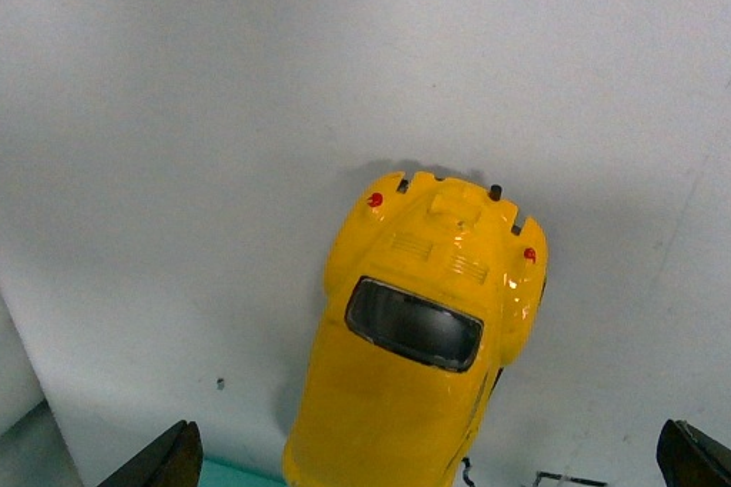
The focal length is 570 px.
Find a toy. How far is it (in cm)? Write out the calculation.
Location: (434, 276)
Edges: (324, 315), (496, 381)
Apparent size = √((496 - 324)² + (381 - 315)²) = 184 px
Actual size ≈ 3.7 cm
Distance from the camera = focal length × actual size / apparent size = 570 × 3.7 / 184 = 11.5 cm
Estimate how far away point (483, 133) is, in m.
0.12
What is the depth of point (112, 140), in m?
0.15
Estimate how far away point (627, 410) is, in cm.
14.3
